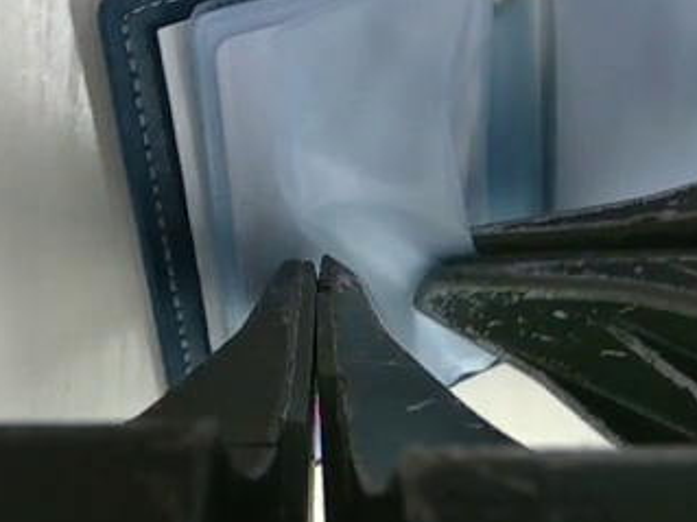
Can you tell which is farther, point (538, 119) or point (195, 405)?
point (538, 119)

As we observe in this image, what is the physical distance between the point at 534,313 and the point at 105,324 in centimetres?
7.4

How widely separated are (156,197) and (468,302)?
0.197 ft

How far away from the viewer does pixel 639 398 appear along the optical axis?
157 millimetres

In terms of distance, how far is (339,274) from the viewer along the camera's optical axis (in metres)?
0.14

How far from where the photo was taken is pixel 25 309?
134 mm

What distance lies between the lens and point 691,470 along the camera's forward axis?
34 millimetres

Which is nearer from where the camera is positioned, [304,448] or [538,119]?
[304,448]

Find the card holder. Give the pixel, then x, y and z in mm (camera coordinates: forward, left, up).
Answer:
(138,149), at (131, 33, 17)

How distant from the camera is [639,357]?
15.0 centimetres

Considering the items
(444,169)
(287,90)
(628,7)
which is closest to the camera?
(287,90)

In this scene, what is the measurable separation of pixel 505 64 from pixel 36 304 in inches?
3.89

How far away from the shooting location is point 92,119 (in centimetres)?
12.8

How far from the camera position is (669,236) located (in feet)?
0.47

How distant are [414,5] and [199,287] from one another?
6.3 centimetres

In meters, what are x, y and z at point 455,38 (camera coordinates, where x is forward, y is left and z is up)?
(0.158, -0.020, 0.042)

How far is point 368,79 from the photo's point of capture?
0.489 ft

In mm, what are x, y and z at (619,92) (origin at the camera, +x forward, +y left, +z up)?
(191, -61, 38)
